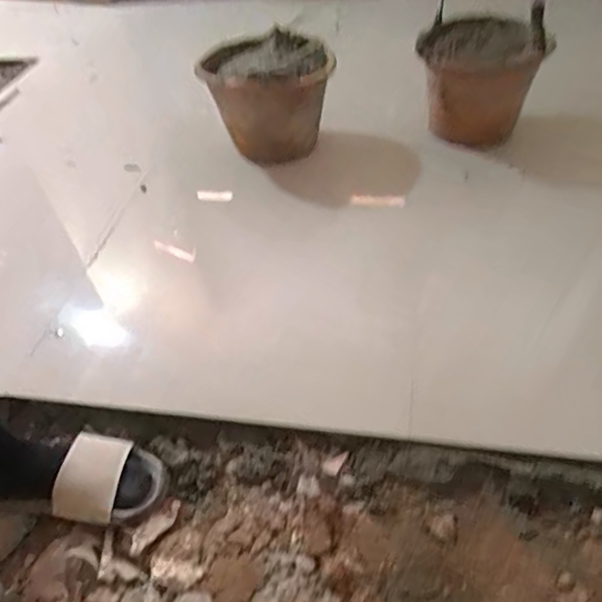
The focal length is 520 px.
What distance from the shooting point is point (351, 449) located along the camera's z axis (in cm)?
69.7

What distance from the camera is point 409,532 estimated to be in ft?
2.03

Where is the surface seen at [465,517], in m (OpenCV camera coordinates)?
(0.204, 0.267, 0.618)

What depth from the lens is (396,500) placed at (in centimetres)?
64.2

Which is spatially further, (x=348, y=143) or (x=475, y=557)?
(x=348, y=143)

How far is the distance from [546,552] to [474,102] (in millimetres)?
828

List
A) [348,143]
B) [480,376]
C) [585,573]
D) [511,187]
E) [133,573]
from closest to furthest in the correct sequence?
[585,573] → [133,573] → [511,187] → [348,143] → [480,376]

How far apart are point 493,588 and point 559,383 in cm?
87.0

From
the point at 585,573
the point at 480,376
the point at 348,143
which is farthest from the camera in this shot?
the point at 480,376

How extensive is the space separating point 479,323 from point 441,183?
1.504 feet

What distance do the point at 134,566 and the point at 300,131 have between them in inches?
32.43

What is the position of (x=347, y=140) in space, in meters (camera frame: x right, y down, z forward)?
(0.113, -0.383, 1.246)

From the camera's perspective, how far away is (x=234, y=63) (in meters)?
1.14

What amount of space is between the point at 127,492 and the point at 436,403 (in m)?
1.09

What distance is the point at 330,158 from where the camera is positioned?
4.358ft

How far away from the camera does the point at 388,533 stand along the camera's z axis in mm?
624

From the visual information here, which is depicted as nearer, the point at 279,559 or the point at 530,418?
the point at 279,559

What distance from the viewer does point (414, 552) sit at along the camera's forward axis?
23.88 inches

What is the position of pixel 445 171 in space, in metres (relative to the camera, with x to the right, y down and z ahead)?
(0.309, -0.276, 1.101)

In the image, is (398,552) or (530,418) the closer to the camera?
(398,552)

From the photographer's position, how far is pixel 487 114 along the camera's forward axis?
3.415ft

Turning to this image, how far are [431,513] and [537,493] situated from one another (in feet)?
0.45

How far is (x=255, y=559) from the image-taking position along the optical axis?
0.63 metres
